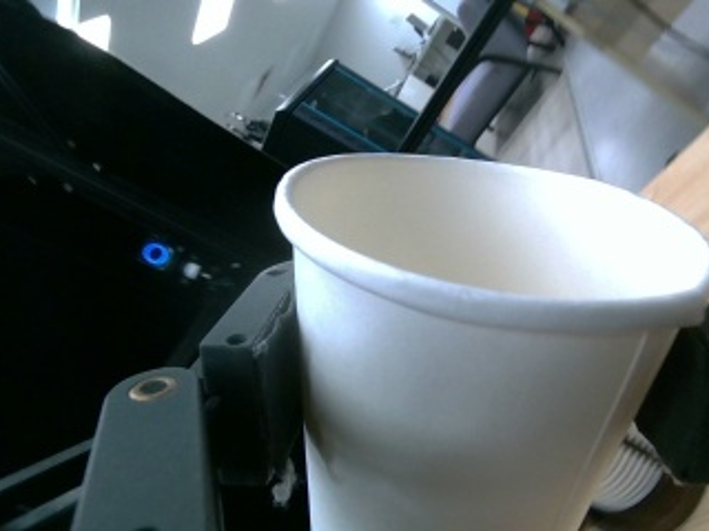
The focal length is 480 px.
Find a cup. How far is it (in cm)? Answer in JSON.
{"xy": [484, 321], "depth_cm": 5.2}
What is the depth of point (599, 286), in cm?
9.5
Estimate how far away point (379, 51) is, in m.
3.990
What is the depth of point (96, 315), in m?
1.218
